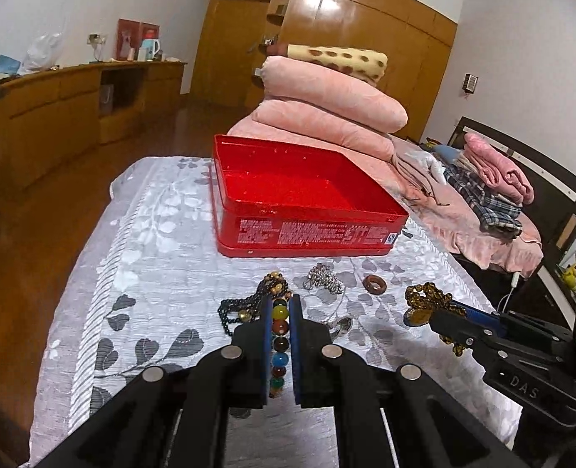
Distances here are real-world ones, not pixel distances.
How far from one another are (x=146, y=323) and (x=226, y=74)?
400.5 centimetres

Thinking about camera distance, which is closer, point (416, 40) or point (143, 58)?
point (143, 58)

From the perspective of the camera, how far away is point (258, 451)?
120 mm

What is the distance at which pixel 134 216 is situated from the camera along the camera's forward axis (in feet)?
0.885

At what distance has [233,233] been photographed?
0.817 feet

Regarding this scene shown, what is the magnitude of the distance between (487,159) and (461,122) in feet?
6.013

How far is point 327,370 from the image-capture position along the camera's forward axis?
0.071 meters

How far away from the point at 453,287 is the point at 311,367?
35.9 centimetres

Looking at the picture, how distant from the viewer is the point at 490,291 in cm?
107.5

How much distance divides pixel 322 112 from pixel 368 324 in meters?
0.929

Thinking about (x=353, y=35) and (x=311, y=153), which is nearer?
(x=311, y=153)

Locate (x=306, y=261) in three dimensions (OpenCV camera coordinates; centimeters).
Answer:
(2.2, 3.2, 29.5)

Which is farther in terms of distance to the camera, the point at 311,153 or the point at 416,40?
the point at 416,40

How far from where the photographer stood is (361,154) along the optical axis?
1.032m

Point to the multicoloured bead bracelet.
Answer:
(279, 344)

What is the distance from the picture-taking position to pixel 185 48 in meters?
2.673

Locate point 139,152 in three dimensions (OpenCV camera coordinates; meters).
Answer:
(-1.036, -0.575, 1.505)

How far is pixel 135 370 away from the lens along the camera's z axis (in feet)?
0.456
